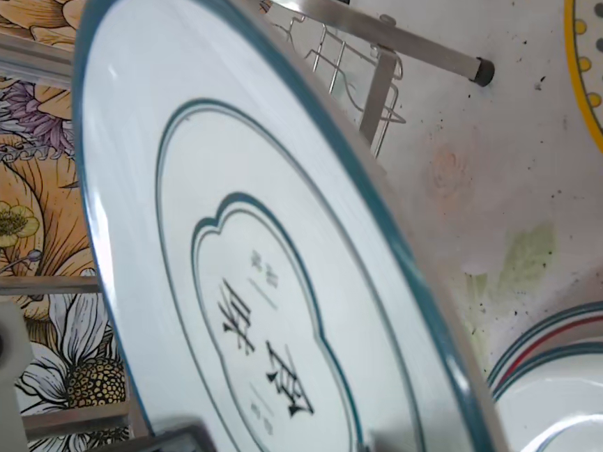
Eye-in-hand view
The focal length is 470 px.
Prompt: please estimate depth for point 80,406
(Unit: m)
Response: The estimated depth of point 80,406 from the camera is 0.719 m.

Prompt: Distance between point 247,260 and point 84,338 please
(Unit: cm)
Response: The Euclidean distance from point 247,260 to point 84,338 measures 67.3 cm.

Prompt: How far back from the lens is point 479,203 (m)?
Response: The estimated depth of point 479,203 from the camera is 0.294 m.

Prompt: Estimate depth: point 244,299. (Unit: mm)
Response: Seen from the camera, point 244,299 lies at a depth of 142 mm.

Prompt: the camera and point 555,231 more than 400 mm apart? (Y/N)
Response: N

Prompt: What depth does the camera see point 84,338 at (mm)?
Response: The camera is separated from point 84,338 by 739 mm.

